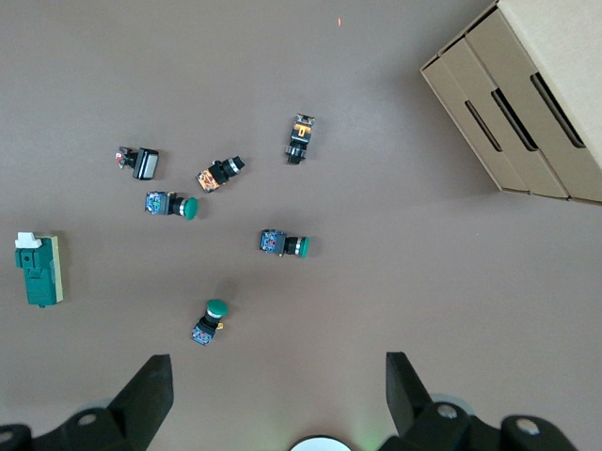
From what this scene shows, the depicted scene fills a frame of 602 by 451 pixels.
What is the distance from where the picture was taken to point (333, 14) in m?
0.566

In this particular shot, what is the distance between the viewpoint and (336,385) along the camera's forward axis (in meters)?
0.681

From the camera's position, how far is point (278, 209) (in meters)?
0.623

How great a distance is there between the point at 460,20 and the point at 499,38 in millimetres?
251

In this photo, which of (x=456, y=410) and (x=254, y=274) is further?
(x=254, y=274)

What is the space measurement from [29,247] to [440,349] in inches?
29.00

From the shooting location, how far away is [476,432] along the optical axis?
10.0 centimetres

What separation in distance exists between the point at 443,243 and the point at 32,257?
0.696m

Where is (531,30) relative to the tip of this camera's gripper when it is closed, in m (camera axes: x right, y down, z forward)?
(0.221, -0.241, 0.168)

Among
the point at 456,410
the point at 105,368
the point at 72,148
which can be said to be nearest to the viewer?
the point at 456,410

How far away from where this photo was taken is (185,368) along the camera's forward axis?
68.3cm

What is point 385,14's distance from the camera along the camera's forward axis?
0.564 metres

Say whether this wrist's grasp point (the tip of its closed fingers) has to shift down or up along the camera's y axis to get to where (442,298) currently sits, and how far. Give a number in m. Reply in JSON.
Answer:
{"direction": "down", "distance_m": 0.067}

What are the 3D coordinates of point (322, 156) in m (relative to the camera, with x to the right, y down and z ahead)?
(0.031, -0.117, 0.605)

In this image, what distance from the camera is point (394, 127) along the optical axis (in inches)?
23.38

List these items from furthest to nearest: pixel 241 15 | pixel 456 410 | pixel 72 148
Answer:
pixel 72 148
pixel 241 15
pixel 456 410

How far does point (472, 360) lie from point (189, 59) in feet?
2.361

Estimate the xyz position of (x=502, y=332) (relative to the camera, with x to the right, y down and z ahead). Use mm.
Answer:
(361, 190, 653)

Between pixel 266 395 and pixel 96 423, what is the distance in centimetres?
64.4

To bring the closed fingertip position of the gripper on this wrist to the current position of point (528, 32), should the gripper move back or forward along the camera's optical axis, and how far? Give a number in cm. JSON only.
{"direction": "forward", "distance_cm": 16.8}

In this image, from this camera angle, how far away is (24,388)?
70.0cm

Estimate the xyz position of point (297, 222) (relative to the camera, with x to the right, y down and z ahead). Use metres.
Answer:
(-0.009, -0.008, 0.626)

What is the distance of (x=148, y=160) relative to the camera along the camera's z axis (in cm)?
58.6

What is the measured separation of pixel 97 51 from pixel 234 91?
232mm

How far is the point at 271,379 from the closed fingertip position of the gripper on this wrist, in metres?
0.568

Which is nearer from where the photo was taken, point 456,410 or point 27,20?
point 456,410
